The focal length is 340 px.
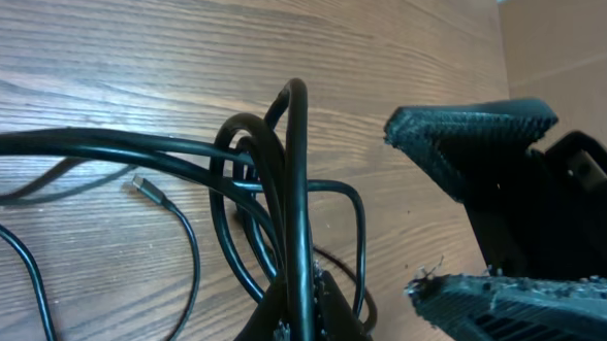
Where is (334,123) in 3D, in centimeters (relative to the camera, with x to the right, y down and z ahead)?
(4.0, -6.0, 42.2)

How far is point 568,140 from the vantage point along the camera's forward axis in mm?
163

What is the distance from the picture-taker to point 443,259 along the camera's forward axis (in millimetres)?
542

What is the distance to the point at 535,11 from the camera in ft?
2.460

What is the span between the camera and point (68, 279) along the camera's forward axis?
0.797ft

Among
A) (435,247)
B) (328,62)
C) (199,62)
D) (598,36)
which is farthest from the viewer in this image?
(598,36)

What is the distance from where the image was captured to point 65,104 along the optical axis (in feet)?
0.826

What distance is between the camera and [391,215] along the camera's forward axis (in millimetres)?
472

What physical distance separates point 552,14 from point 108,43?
2.880 ft

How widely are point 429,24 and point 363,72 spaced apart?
0.755ft

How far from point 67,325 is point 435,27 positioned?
0.662 m

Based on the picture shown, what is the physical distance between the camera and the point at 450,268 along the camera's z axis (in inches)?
21.76

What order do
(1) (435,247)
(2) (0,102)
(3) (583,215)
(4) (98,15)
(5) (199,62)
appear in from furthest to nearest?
(1) (435,247) > (5) (199,62) > (4) (98,15) > (2) (0,102) > (3) (583,215)

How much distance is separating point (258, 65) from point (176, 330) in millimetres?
266

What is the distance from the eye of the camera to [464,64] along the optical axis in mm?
658

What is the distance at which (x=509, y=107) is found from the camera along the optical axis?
0.515 feet

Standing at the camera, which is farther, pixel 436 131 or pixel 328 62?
pixel 328 62

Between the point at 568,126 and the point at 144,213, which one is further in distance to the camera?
the point at 568,126

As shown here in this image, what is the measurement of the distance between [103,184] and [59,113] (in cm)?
6.1

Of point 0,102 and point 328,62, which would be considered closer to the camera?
point 0,102

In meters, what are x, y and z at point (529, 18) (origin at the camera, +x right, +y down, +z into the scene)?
(0.526, -0.356, 0.759)

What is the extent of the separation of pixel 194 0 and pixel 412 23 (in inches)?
15.06

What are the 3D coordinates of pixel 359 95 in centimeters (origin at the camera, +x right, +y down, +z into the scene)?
(7.7, -10.3, 45.5)
